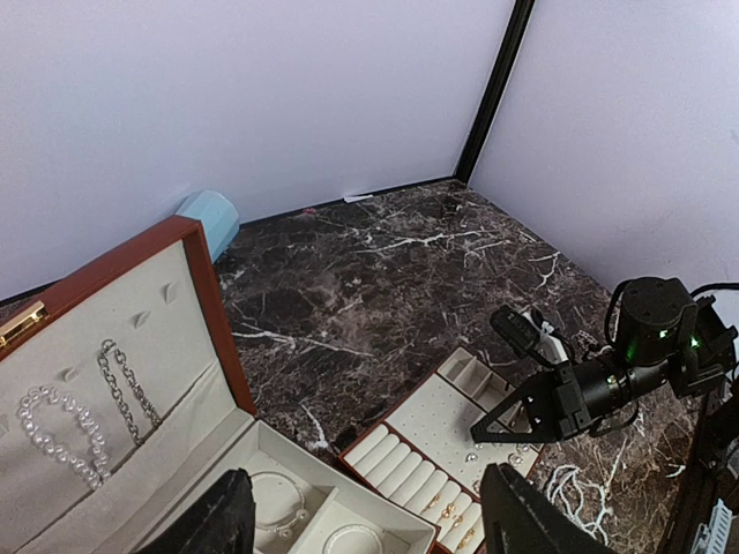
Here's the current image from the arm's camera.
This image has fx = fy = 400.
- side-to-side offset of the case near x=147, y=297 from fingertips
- 12.4 centimeters to the left
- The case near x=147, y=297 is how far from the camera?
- ~20.4 centimeters
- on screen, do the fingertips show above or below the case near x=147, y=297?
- below
